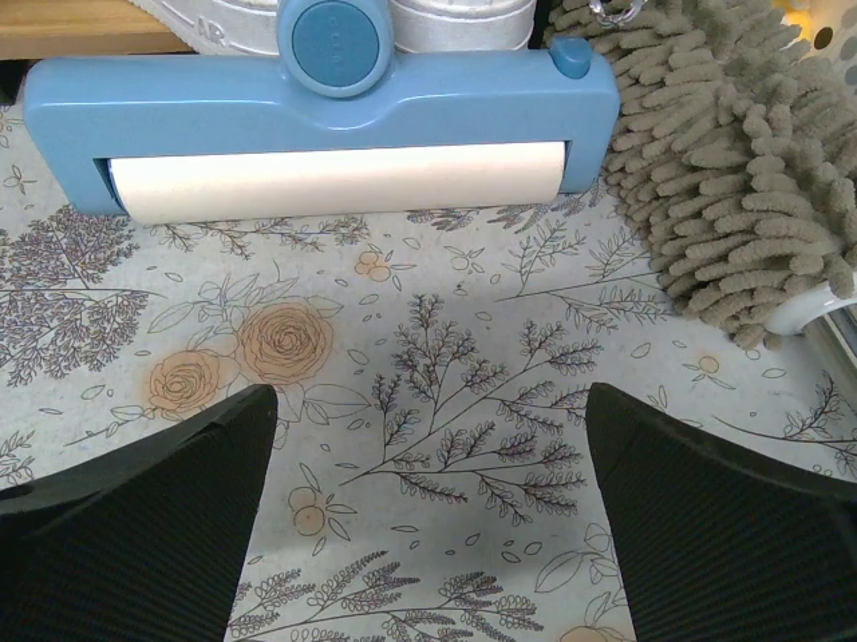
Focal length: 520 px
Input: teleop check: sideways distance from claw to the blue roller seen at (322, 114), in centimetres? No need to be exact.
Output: Around 4 centimetres to the left.
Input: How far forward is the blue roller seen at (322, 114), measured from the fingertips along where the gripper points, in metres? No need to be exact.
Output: 0.11 metres from the fingertips.
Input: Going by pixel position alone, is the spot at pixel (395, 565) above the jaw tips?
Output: No.
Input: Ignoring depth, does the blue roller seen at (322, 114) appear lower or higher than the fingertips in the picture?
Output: The blue roller seen at (322, 114) is higher in the picture.
